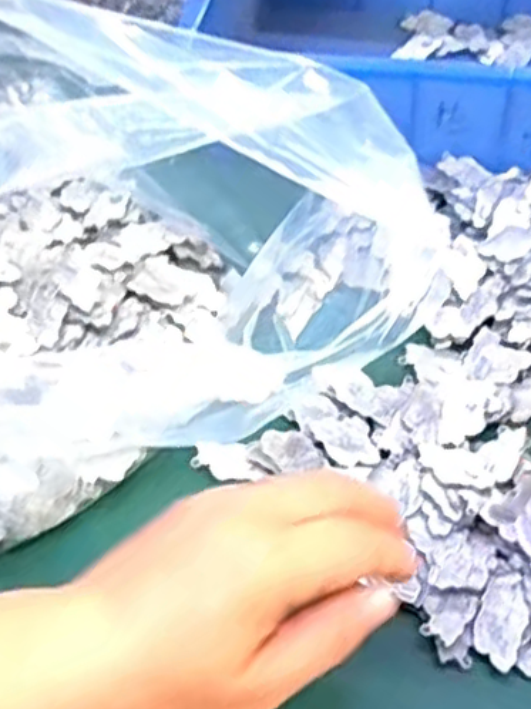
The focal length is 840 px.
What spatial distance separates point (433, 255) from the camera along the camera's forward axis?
48.0 centimetres

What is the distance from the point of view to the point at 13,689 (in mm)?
238

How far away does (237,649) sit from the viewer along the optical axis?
0.246m

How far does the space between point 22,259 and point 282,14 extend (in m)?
0.345

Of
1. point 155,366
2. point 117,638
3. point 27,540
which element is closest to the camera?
point 117,638

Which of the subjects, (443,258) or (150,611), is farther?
(443,258)

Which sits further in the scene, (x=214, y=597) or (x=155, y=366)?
(x=155, y=366)

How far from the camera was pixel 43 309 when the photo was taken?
43.6cm

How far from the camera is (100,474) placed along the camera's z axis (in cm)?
40.6

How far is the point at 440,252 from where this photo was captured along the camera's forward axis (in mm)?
481

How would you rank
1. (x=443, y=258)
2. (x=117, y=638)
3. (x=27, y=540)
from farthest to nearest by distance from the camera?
(x=443, y=258) → (x=27, y=540) → (x=117, y=638)

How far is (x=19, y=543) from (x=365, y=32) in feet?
1.606

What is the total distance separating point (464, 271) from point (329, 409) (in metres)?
0.118

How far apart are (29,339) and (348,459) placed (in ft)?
0.556

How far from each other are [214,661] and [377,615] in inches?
2.33

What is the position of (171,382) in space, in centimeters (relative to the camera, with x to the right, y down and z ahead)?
(-4.8, 1.5, 43.2)

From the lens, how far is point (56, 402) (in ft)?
1.355

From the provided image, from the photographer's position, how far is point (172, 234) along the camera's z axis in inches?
19.75

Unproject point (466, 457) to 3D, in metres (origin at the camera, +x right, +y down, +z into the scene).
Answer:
(0.097, 0.050, 0.399)

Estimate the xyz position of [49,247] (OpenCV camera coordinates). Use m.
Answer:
(-0.120, -0.059, 0.477)

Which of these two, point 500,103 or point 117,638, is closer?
point 117,638

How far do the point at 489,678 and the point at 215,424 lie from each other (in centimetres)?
17.8

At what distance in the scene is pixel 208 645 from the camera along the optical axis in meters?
0.244
